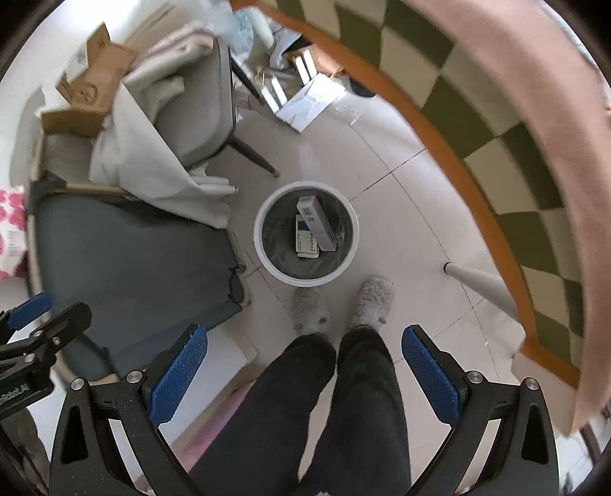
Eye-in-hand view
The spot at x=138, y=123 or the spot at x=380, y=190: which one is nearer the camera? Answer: the spot at x=138, y=123
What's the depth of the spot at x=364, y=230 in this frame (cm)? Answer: 77.1 centimetres
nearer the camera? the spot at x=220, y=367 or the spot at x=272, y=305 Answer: the spot at x=220, y=367
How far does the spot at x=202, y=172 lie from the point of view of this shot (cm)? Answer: 77.4 centimetres
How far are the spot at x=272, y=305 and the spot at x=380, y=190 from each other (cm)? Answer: 55.9 centimetres
